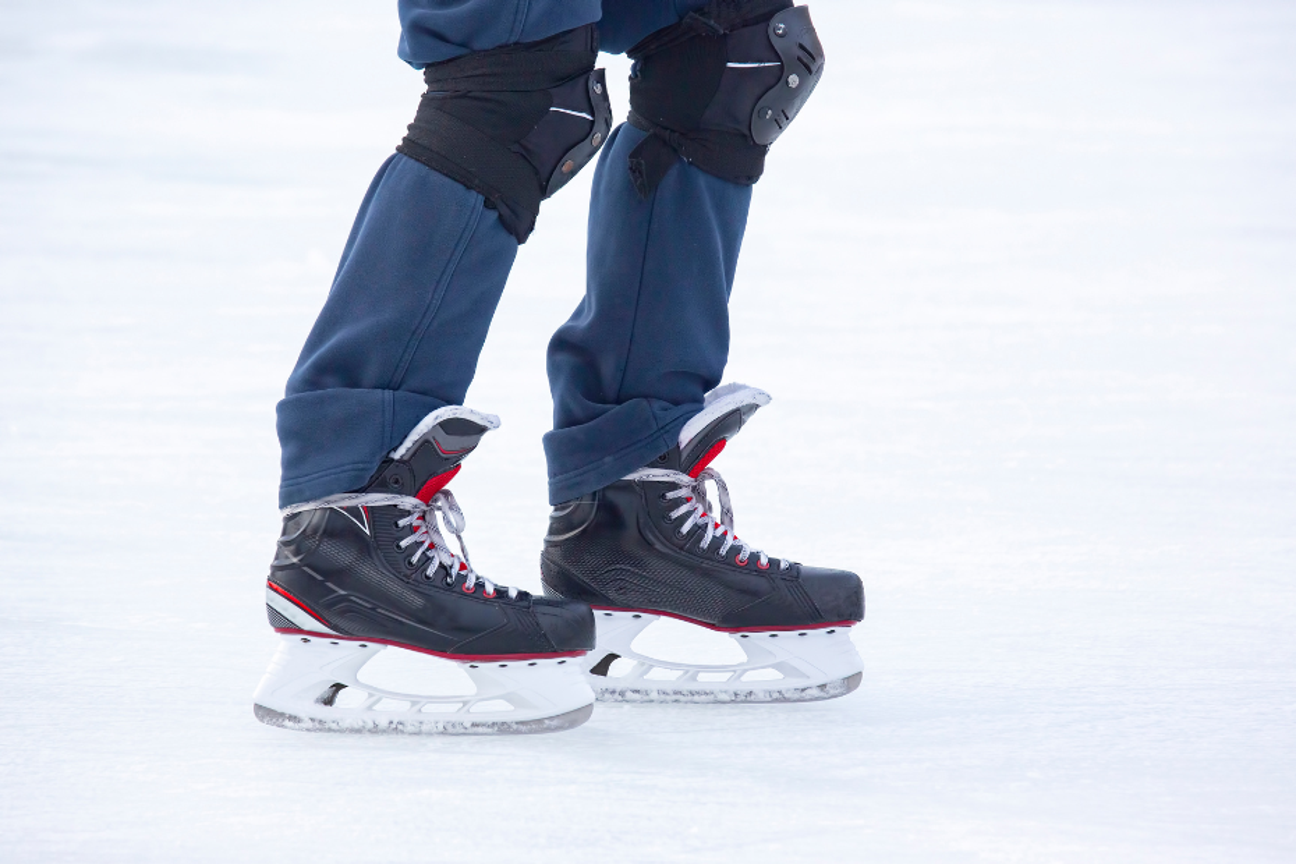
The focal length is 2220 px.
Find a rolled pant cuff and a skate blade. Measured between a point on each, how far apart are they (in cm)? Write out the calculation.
Rolled pant cuff: at (342, 438), depth ≈ 191.3 cm
Skate blade: at (422, 725), depth ≈ 193.9 cm
Gap in the image plane ≈ 26.0 cm
Depth gap = 193.9 - 191.3 = 2.6 cm
Distance = sqrt(gap in the image plane^2 + depth gap^2) = sqrt(26.0^2 + 2.6^2) = 26.1 cm
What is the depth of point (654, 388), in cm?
214.6
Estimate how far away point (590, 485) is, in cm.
212.1
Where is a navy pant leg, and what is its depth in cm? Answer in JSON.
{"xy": [643, 319], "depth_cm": 214.7}
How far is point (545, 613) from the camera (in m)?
1.967
